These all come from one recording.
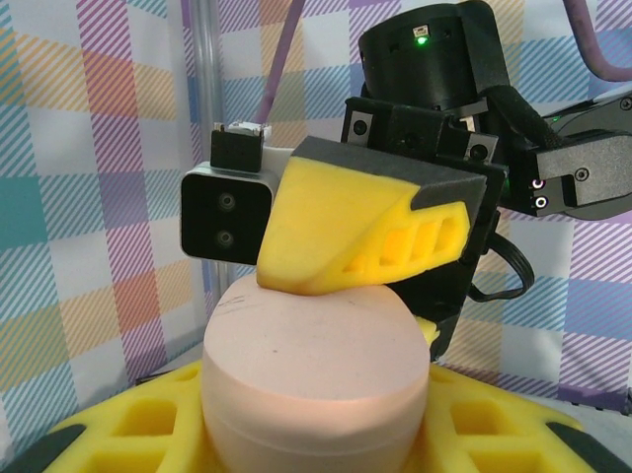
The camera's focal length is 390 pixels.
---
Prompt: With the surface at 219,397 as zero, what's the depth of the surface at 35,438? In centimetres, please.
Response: 45.7

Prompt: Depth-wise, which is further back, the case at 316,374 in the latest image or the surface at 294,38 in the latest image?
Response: surface at 294,38 in the latest image

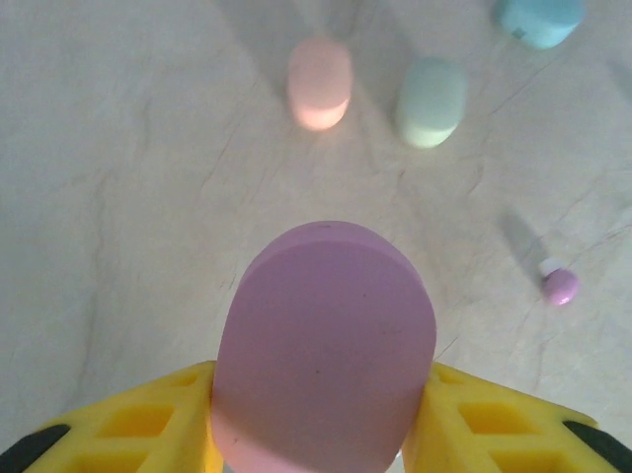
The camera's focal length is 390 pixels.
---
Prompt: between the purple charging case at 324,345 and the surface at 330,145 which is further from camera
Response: surface at 330,145

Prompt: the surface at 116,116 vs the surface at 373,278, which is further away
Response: surface at 116,116

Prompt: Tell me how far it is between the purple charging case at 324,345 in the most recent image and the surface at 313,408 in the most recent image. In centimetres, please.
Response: 1.2

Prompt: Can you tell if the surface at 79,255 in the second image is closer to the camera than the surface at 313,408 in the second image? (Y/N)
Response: N

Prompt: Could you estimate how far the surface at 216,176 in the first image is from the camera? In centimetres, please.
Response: 16.6

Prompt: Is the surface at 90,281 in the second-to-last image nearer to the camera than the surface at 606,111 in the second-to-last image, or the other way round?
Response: surface at 606,111 in the second-to-last image

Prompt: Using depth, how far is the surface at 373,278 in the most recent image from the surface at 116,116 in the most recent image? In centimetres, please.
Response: 24.4

